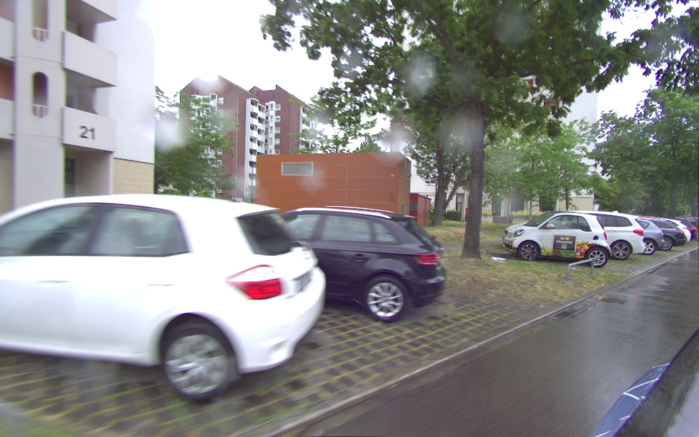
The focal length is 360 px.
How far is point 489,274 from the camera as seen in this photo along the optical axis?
744cm

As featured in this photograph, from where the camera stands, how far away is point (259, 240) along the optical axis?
356 cm

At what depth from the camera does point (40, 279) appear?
9.65ft

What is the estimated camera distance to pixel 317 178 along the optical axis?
17.5m

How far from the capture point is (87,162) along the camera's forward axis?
15.5m

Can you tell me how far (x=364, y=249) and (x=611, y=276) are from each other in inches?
291

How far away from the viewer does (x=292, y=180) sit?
58.9 feet

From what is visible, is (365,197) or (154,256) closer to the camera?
(154,256)

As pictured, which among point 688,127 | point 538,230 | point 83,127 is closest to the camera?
point 538,230

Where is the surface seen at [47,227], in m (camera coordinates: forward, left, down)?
(3.16, 2.60, 0.11)

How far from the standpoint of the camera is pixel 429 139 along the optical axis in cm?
1733

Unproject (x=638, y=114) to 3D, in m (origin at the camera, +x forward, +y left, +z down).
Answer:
(28.53, -23.18, -7.59)

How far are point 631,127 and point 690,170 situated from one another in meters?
4.64

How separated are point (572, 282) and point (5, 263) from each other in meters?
8.99

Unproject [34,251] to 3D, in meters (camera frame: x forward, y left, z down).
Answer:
(3.03, 2.61, 0.30)

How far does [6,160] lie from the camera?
13215 mm

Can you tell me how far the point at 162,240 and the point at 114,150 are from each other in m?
17.3

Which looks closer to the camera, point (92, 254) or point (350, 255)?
point (92, 254)

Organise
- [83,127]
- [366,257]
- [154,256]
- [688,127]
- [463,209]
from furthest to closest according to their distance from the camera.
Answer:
[463,209], [688,127], [83,127], [366,257], [154,256]

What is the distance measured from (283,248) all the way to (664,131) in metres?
30.0

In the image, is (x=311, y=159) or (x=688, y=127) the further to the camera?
(x=688, y=127)

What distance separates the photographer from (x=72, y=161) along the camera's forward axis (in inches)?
613

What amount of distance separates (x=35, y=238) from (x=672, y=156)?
3561 cm
